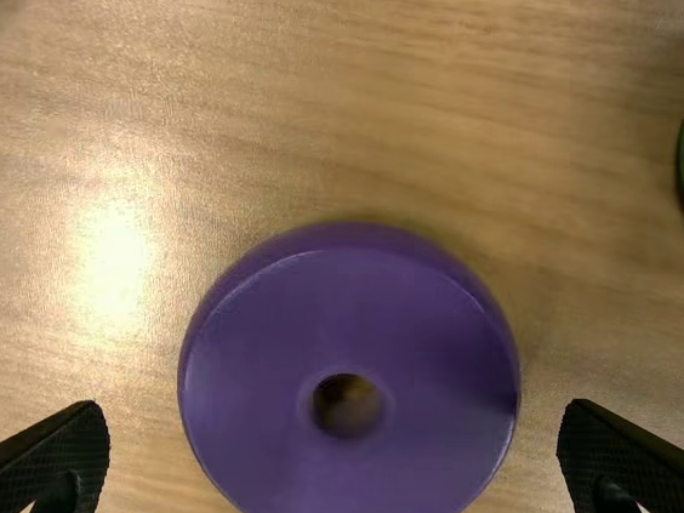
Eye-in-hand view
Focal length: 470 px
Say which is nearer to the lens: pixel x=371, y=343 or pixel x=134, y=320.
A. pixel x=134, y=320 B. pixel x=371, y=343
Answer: B.
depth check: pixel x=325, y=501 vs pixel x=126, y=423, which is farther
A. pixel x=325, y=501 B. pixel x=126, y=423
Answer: B.
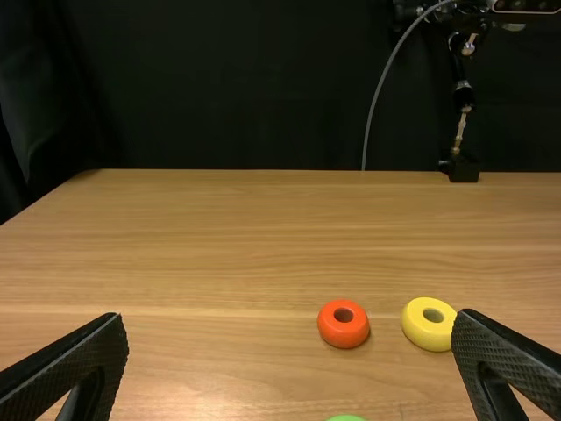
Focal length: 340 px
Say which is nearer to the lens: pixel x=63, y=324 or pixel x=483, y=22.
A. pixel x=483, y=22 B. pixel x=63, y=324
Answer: B.
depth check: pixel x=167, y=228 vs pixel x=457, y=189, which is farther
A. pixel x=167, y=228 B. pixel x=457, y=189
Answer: B.
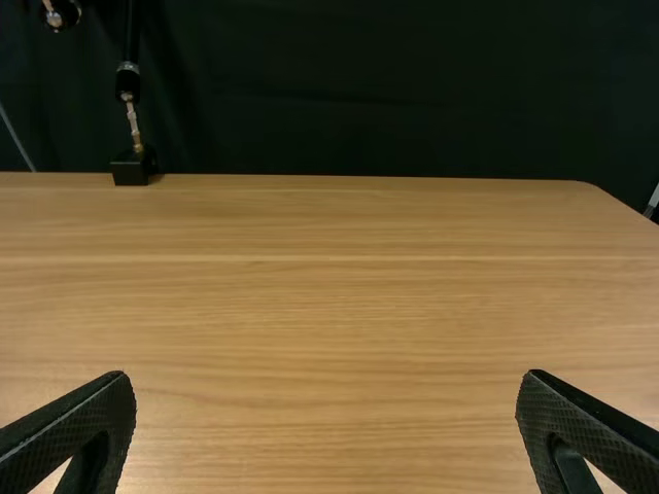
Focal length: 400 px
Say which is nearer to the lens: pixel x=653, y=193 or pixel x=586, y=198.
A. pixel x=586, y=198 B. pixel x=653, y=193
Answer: A.
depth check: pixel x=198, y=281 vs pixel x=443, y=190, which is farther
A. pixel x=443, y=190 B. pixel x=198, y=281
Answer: A.
